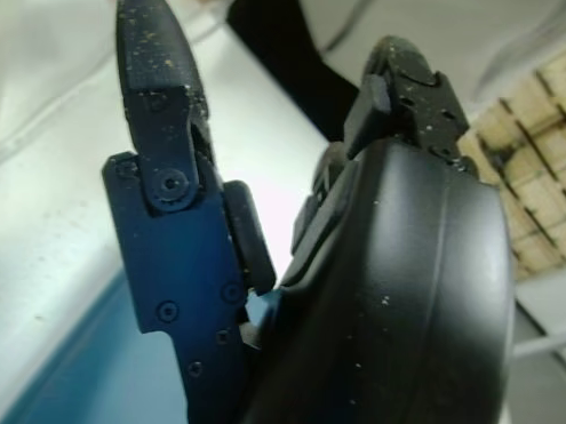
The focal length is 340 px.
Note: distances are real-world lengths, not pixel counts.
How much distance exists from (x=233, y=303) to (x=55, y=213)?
17.9cm

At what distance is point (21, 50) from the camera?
23.0 centimetres

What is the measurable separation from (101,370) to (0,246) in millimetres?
82

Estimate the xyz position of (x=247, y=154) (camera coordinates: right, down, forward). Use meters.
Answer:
(-0.038, -0.062, 0.371)

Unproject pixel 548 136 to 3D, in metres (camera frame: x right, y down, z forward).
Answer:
(1.968, -0.559, 2.630)

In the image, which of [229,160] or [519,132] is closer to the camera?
[229,160]

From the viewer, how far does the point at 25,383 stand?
150mm

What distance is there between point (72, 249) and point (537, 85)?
3179 millimetres

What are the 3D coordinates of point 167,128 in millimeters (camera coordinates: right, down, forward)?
(-24, -18, 72)

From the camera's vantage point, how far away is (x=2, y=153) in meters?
0.19

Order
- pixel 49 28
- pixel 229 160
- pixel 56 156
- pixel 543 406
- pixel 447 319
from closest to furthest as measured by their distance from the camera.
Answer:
pixel 447 319 → pixel 56 156 → pixel 49 28 → pixel 229 160 → pixel 543 406

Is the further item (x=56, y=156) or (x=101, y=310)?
(x=56, y=156)

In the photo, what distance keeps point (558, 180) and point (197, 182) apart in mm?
3393

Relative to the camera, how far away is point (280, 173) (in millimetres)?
398

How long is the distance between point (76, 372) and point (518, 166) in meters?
3.35

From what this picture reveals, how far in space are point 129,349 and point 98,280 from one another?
0.143ft

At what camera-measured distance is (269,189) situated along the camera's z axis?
1.212ft

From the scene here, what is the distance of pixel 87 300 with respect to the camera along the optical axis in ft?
0.61

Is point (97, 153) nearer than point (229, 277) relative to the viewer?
No

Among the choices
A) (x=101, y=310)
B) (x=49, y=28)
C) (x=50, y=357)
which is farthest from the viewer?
(x=49, y=28)

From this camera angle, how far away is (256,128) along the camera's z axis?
1.329 feet

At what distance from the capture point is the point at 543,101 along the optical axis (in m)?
2.56

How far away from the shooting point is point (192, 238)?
7.0 cm
